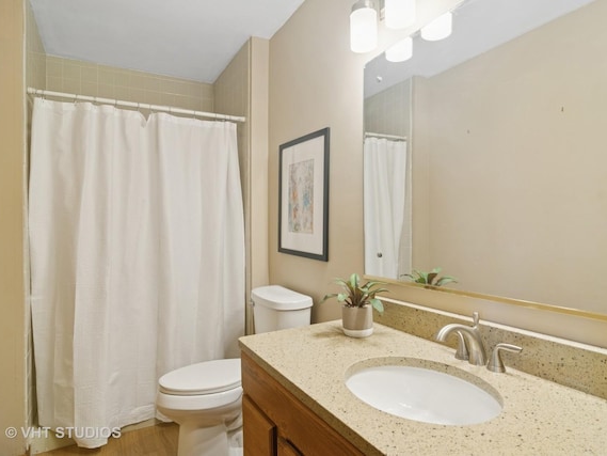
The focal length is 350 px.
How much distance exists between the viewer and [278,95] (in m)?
2.25

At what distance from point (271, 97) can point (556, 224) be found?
1908 millimetres

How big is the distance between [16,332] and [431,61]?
2259mm

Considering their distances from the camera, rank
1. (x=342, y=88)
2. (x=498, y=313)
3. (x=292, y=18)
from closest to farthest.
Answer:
1. (x=498, y=313)
2. (x=342, y=88)
3. (x=292, y=18)

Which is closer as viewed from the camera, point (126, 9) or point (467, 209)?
point (467, 209)

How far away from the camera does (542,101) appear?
0.89m

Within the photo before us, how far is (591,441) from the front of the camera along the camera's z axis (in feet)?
2.02

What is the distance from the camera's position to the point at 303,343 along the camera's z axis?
1163 mm

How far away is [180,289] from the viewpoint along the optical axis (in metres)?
2.23

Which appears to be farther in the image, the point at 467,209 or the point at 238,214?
the point at 238,214

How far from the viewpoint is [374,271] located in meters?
1.47

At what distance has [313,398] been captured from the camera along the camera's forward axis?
2.63ft

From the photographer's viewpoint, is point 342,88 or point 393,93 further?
point 342,88

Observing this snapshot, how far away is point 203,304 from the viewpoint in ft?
7.54

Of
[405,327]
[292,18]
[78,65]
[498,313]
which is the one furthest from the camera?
[78,65]

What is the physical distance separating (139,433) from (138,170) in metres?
1.57

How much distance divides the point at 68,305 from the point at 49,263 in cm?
26

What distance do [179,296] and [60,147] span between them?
1.07m

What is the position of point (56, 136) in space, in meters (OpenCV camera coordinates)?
(-1.36, -0.50, 1.98)

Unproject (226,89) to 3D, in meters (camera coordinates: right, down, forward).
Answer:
(-0.60, -1.09, 2.81)

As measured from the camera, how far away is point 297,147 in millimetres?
2003

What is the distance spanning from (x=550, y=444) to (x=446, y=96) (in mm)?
988

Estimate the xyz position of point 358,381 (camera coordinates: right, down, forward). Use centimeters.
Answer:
(16, 43, 99)
